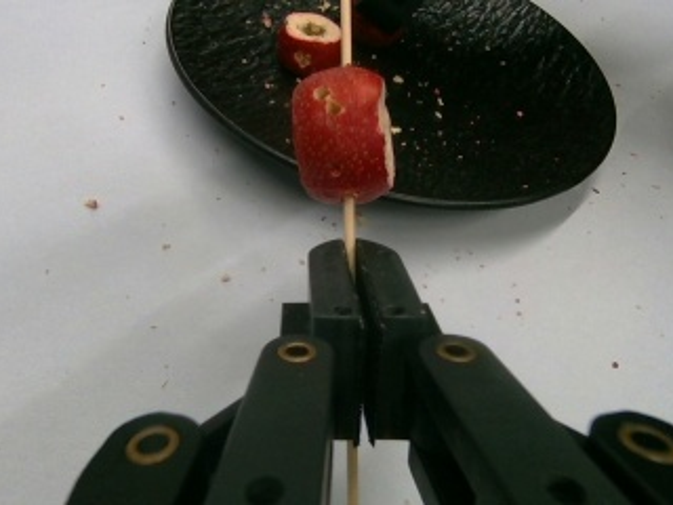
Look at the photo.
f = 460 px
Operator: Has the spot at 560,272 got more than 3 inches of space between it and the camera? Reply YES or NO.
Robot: YES.
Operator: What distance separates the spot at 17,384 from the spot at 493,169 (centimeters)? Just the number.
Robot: 18
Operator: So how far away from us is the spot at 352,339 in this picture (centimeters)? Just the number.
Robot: 8
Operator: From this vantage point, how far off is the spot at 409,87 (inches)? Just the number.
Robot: 9
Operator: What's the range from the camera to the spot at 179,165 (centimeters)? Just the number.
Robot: 17
